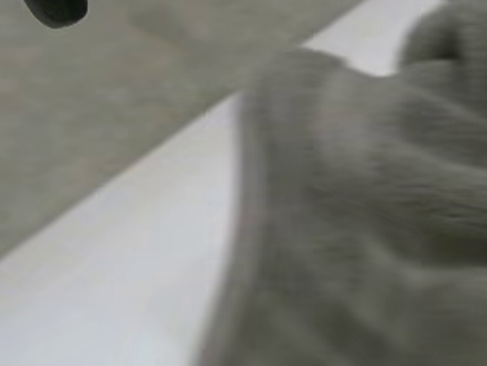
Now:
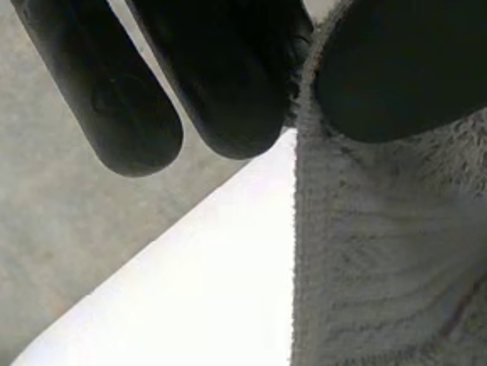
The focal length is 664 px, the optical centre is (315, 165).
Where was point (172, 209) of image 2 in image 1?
out of view
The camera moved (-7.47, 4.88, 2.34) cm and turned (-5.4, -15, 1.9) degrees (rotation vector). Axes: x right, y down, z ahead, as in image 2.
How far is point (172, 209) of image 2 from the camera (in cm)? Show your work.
Match in image 1: out of view, so can't triangulate
Estimated depth ≈ 67.2 cm
